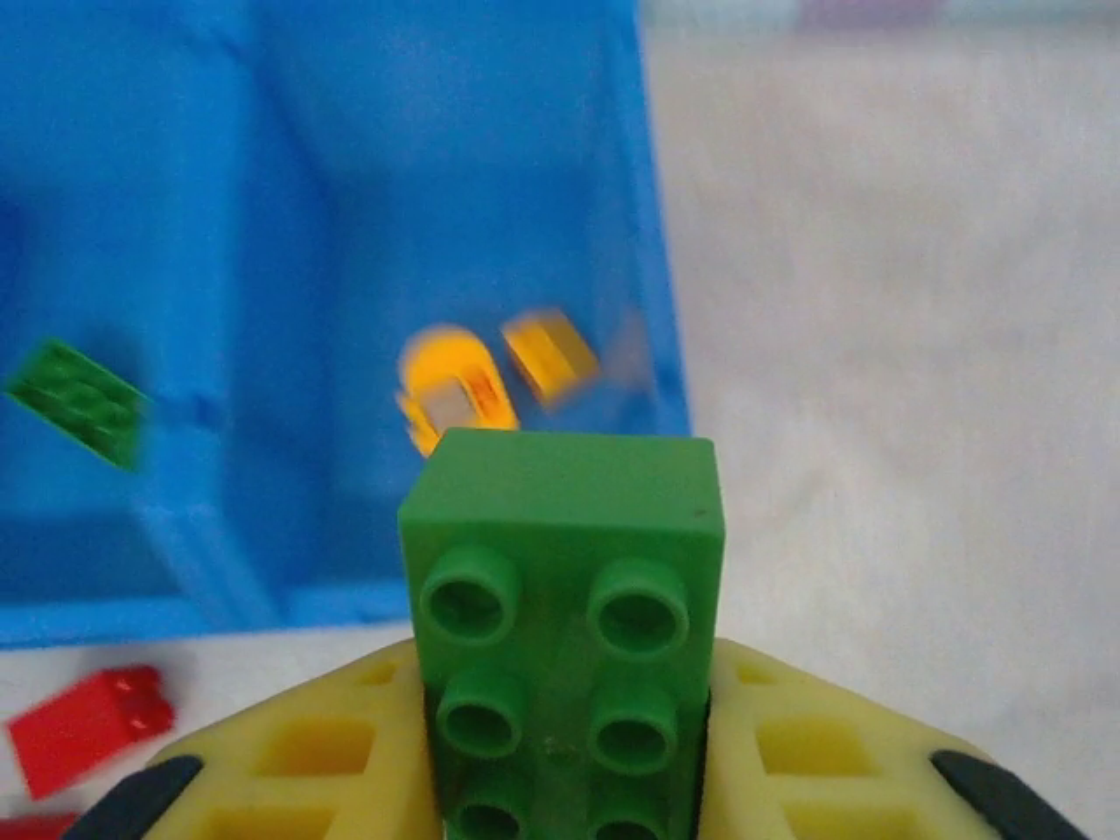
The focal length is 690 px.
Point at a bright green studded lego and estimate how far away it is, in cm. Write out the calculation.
Position in the image: (566, 552)
Opposite edges: (415, 634), (713, 634)
Size in the image = 713 - 415 = 298 px
Real size ≈ 3.1 cm
Distance from the camera = focal length · real size / size in the image = 690 · 3.1 / 298 = 7.2 cm
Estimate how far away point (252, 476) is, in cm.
22.6
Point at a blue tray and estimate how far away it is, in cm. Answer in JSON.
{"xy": [254, 193], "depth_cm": 24.4}
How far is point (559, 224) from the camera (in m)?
0.348
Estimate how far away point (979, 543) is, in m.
0.315
